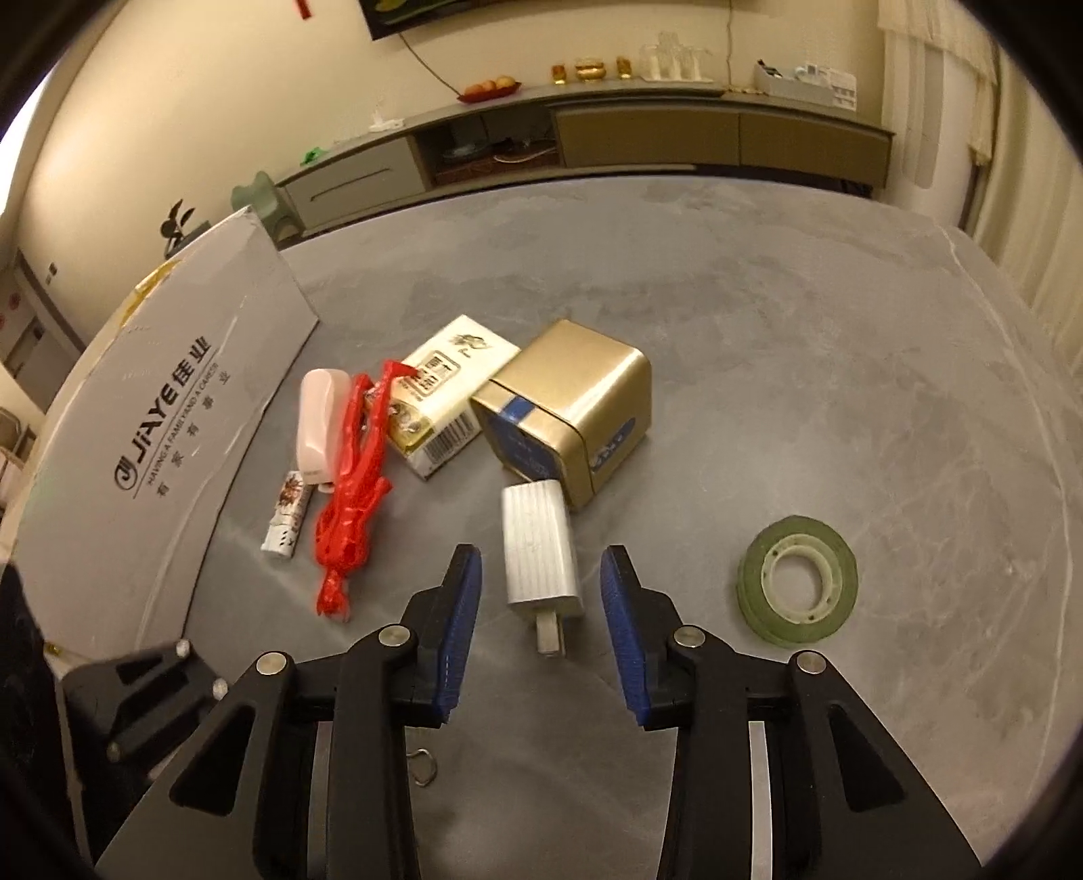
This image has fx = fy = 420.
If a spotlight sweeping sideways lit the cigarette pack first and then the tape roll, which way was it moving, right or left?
Right
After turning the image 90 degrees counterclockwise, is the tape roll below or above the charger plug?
Above
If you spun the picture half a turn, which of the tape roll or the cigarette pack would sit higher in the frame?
The tape roll
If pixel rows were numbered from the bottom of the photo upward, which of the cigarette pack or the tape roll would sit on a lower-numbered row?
The tape roll
